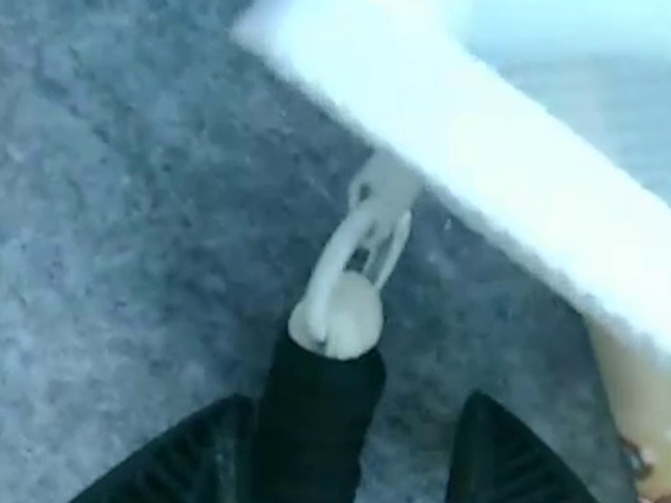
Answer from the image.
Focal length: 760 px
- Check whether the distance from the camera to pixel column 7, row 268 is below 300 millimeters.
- Yes
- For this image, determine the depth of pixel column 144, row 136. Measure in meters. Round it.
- 0.12 meters
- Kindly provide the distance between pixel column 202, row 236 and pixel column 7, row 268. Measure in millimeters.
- 35 millimeters
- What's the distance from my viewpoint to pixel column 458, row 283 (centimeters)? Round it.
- 12 centimeters
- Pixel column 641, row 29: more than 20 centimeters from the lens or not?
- No
